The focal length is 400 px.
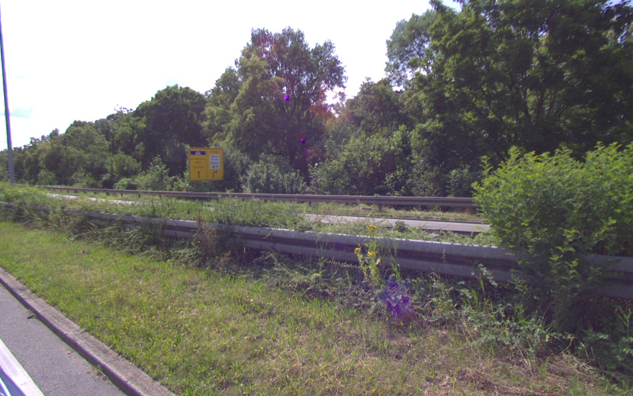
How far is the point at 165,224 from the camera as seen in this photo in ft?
22.9

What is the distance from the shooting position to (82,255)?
7.48 m

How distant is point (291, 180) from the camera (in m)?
25.8

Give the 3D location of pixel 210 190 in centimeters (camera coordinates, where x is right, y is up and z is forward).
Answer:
(-744, 51, 2802)

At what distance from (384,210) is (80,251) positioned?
38.3 feet

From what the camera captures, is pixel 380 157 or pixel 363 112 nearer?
pixel 380 157

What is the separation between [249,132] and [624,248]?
114 feet

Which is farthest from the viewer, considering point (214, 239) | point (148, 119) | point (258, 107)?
point (148, 119)

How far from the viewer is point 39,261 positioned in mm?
7096

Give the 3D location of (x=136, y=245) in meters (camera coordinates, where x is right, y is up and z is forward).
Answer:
(-3.33, -0.85, 7.40)

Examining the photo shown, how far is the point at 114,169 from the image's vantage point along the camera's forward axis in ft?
169

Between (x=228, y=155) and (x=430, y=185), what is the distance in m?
16.7

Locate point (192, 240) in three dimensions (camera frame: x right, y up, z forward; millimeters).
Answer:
(-1824, -602, 5869)

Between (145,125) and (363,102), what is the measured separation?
143 feet

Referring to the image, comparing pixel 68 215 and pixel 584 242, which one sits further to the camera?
pixel 68 215

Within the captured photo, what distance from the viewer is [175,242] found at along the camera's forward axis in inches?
265

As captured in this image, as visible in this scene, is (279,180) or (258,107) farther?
(258,107)

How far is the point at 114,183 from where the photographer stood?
4959 cm

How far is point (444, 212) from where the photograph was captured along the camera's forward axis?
1709 centimetres

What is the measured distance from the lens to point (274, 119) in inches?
1467

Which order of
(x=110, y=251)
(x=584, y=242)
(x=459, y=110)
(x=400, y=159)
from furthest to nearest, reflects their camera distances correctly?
(x=400, y=159) > (x=459, y=110) > (x=110, y=251) > (x=584, y=242)

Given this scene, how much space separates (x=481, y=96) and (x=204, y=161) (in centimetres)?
1849

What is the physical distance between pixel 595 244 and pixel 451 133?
1486cm
